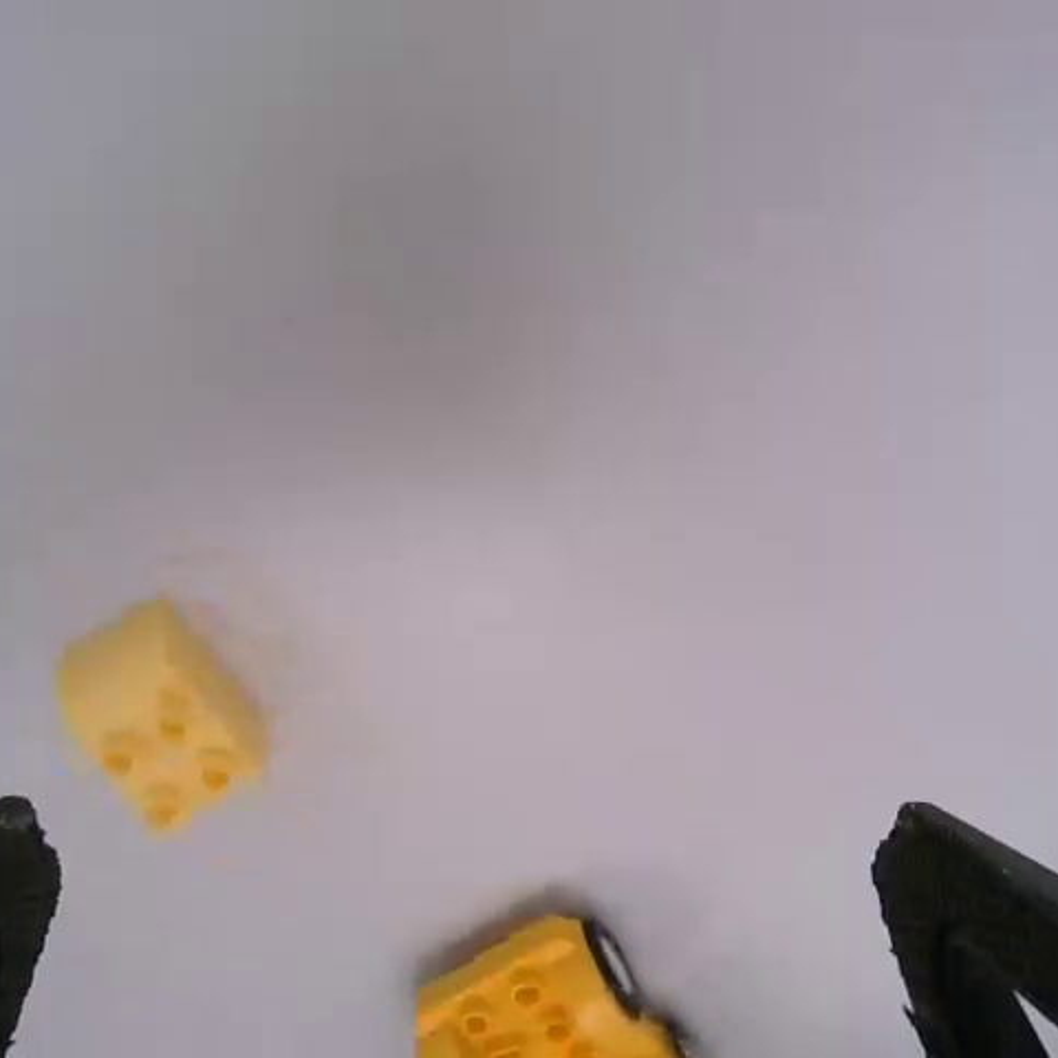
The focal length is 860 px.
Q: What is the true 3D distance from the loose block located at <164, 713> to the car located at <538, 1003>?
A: 4.9 inches.
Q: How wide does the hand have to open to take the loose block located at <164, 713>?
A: 1.4 inches.
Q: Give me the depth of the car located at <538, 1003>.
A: 8.9 inches.
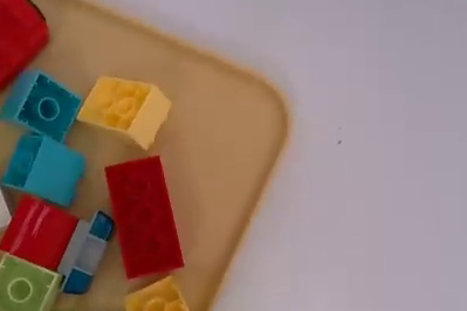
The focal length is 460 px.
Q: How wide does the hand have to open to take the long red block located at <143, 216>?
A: 1.3 inches.
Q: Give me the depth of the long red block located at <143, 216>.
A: 10.1 inches.
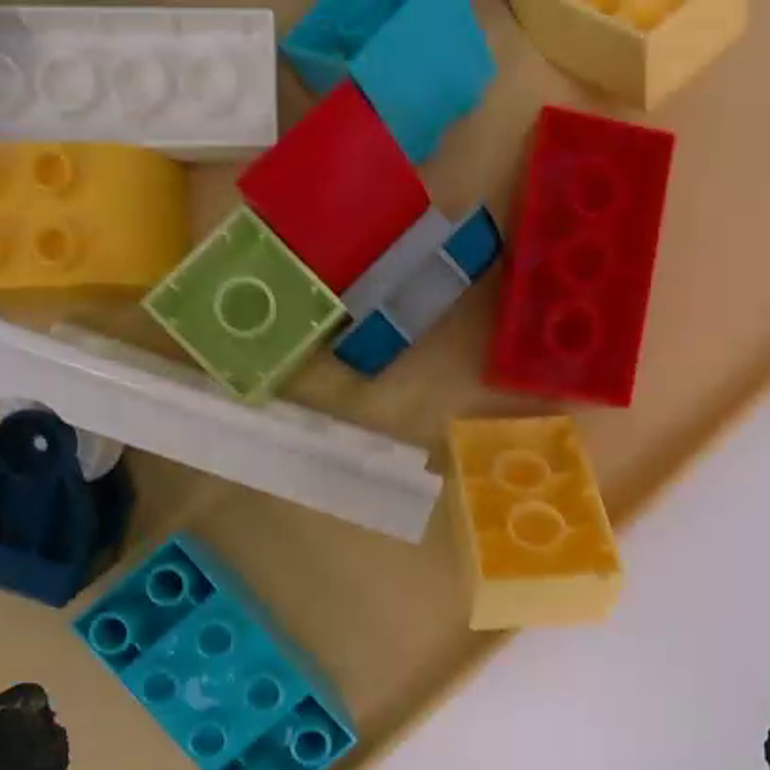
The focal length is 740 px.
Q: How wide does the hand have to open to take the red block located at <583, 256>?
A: 1.3 inches.
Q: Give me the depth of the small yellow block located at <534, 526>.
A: 6.4 inches.
